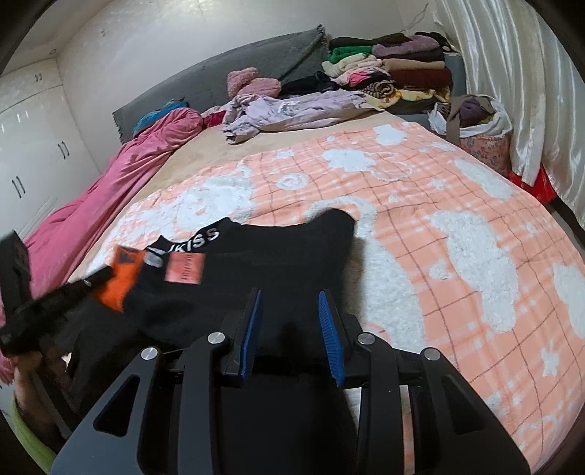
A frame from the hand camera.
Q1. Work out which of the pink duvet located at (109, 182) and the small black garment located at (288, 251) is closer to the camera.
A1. Closer: the small black garment

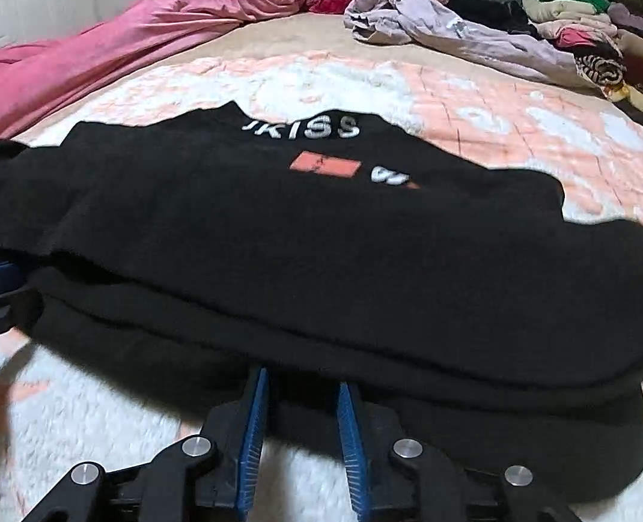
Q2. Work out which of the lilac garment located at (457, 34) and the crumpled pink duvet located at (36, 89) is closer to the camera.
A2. Closer: the crumpled pink duvet

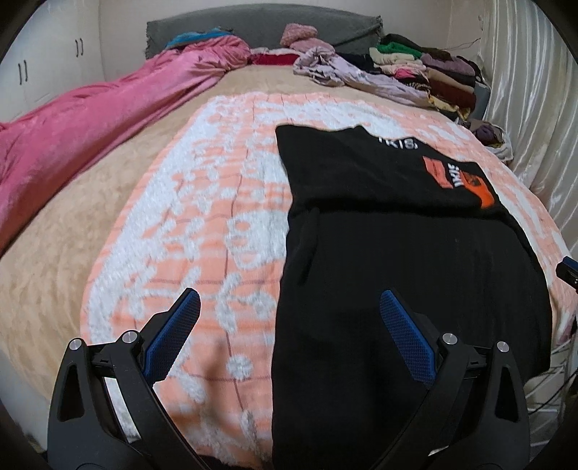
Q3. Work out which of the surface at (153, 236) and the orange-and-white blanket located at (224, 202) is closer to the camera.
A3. Closer: the surface at (153, 236)

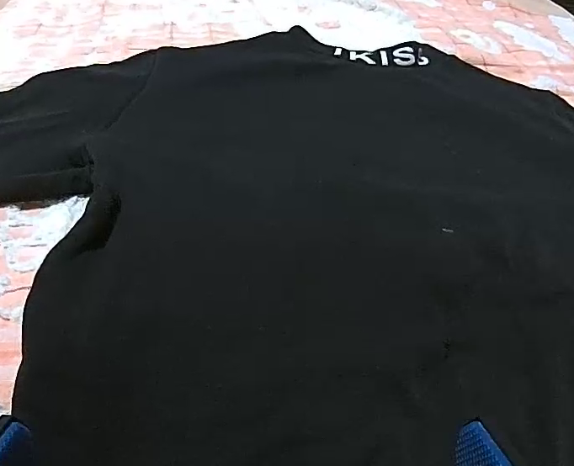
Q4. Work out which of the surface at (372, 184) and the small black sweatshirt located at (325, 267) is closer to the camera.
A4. Closer: the small black sweatshirt located at (325, 267)

